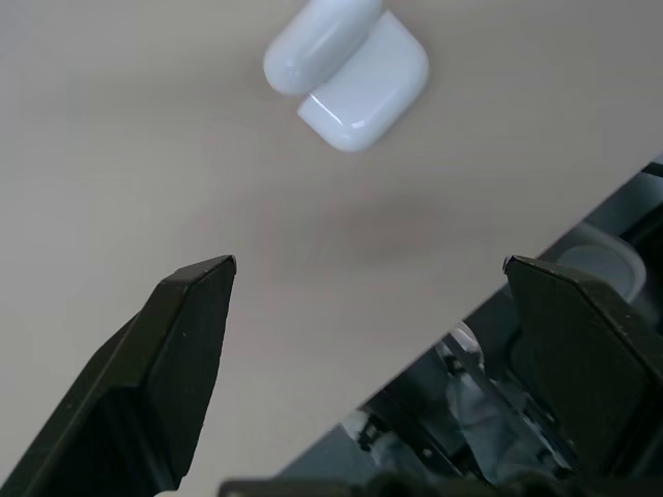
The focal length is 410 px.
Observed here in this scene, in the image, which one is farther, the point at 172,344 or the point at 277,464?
the point at 277,464

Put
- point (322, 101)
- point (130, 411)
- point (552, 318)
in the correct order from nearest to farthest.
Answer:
point (130, 411) → point (552, 318) → point (322, 101)

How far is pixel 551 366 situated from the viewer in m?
0.09

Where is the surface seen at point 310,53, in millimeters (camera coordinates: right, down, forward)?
(-6, -60, 124)

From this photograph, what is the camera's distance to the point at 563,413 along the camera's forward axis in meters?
0.08

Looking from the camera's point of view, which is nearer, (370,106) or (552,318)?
(552,318)

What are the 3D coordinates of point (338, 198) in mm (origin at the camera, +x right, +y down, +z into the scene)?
(3, -20, 155)

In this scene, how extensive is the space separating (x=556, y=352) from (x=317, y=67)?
10.3 centimetres

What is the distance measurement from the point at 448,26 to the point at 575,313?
121 mm

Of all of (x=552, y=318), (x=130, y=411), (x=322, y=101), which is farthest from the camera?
(x=322, y=101)

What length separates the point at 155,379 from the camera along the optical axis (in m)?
0.06

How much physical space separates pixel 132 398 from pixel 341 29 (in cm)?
11.6

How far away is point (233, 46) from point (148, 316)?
0.11 metres

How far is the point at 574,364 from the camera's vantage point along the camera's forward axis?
0.08m

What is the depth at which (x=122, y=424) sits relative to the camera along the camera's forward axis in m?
0.06

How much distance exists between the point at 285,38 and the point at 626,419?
12.3 centimetres

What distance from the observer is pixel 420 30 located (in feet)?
0.49

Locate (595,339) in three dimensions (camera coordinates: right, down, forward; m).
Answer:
(0.046, 0.016, 0.070)

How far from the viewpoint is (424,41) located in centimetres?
15.1

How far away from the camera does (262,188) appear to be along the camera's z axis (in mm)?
150

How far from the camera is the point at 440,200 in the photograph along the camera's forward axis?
159 millimetres

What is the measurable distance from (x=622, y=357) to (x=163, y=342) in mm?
73

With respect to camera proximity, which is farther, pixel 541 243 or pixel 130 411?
pixel 541 243
